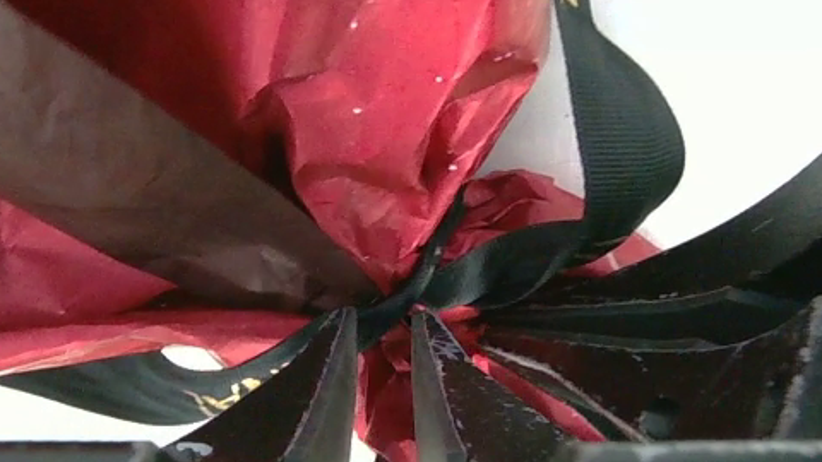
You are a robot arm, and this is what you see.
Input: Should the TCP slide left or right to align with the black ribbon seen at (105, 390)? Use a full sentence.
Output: Horizontally, the black ribbon seen at (105, 390) is offset from the gripper to the left.
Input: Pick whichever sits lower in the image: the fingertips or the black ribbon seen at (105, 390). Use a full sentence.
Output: In the image, the black ribbon seen at (105, 390) appears lower than the fingertips.
